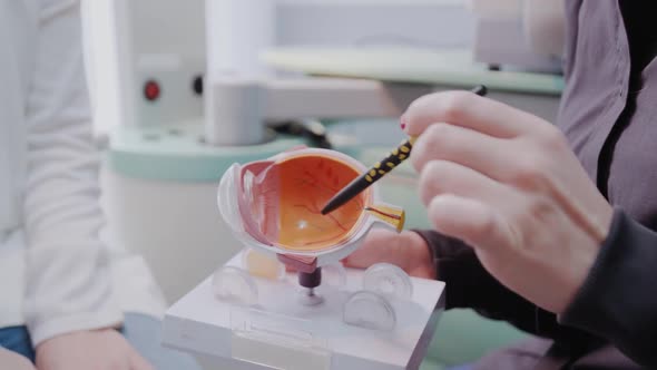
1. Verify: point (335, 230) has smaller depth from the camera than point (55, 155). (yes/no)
yes
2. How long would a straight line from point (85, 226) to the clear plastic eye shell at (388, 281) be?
approximately 243 millimeters
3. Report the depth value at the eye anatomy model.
approximately 573 millimeters
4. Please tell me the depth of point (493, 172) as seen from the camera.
approximately 461 millimeters
